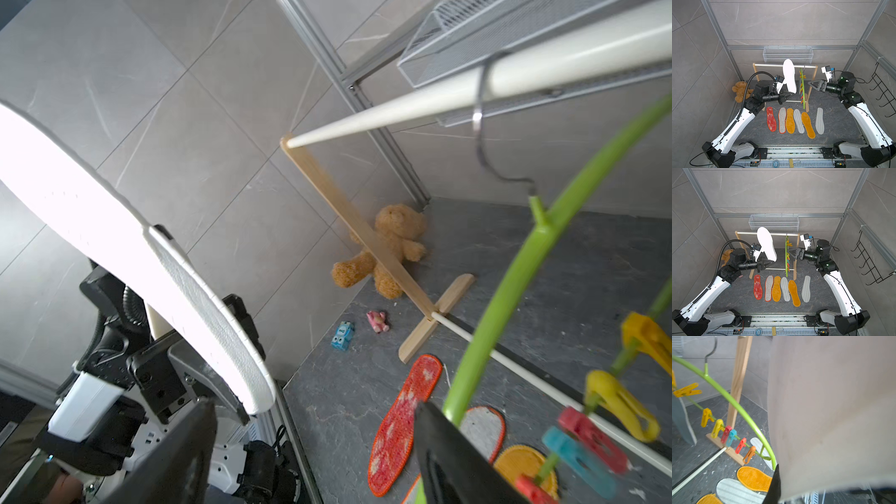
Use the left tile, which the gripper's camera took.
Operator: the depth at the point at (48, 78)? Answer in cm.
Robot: Close to 54 cm.
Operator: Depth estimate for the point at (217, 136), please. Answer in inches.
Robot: The camera is 27 in from the point at (217, 136).
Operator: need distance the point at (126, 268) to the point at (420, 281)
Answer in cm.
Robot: About 65 cm apart.
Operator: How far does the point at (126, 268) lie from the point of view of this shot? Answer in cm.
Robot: Its depth is about 15 cm.
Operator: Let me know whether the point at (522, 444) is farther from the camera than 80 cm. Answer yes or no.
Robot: no
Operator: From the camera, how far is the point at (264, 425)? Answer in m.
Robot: Roughly 0.75 m from the viewpoint.
